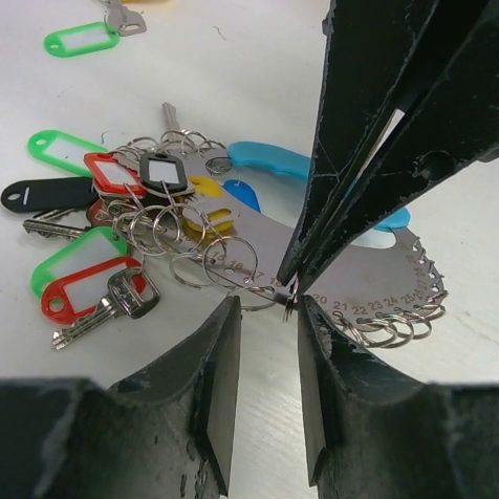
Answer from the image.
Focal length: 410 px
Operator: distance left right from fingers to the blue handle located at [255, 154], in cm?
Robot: left 0.9
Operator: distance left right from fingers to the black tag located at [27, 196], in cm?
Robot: left 12.4
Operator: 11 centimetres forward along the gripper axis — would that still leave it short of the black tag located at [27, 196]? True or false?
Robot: False.
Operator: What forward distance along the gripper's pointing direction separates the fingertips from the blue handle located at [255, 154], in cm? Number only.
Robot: 12.7
